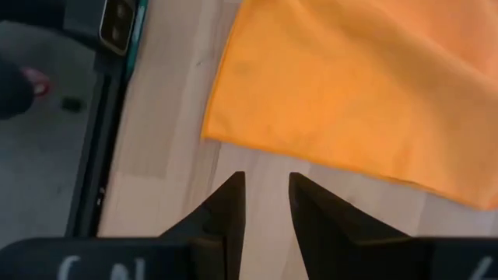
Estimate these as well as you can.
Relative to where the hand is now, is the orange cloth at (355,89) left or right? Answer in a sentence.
The lateral correction needed for the orange cloth is to the right.
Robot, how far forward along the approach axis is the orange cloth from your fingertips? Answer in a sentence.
The approach-axis offset between the TCP and the orange cloth is 169 millimeters.
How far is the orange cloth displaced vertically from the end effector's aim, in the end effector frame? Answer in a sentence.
In the tool frame, the orange cloth's up/down displacement from the approach line is 13 millimeters up.
